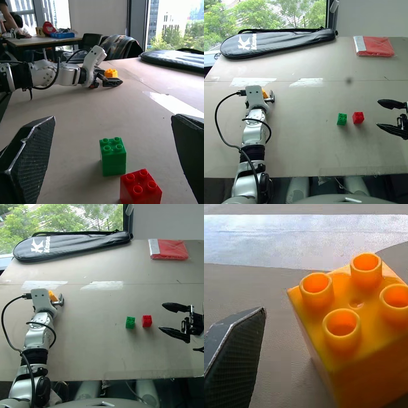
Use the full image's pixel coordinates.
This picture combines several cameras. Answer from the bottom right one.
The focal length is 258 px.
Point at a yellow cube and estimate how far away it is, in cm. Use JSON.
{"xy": [363, 331], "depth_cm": 7.1}
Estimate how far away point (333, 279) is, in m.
0.09
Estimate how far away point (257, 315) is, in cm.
8.9
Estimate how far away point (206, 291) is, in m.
0.15
